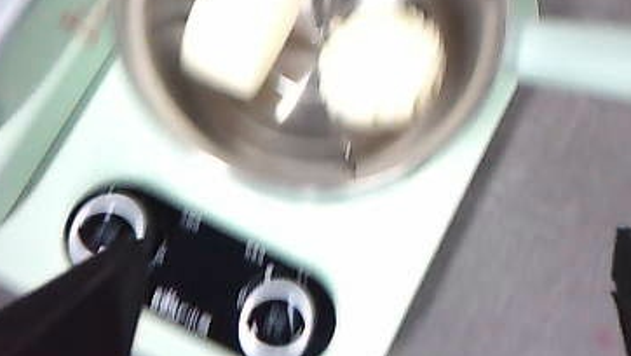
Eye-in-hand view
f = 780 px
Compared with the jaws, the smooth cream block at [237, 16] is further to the left in the image.
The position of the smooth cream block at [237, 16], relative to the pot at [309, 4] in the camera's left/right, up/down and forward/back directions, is 0.026m to the left, 0.007m down and 0.025m back.
